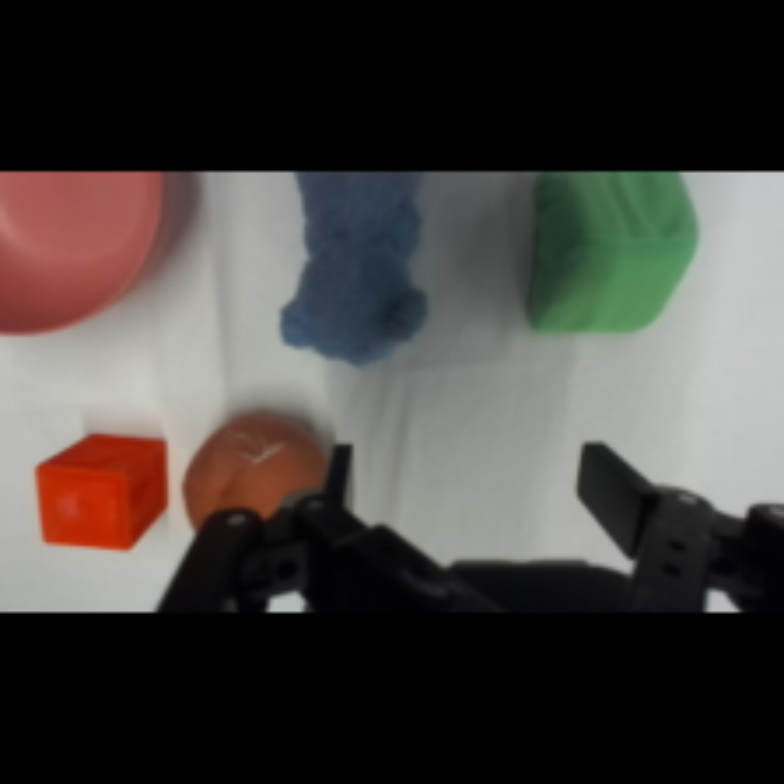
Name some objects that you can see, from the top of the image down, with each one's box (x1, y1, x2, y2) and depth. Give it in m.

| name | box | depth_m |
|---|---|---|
| green block | [528, 172, 700, 332] | 0.215 |
| pink bowl | [0, 172, 164, 336] | 0.266 |
| blue teddy bear | [284, 172, 427, 368] | 0.207 |
| orange ball | [186, 413, 329, 528] | 0.242 |
| red cube | [35, 434, 168, 550] | 0.262 |

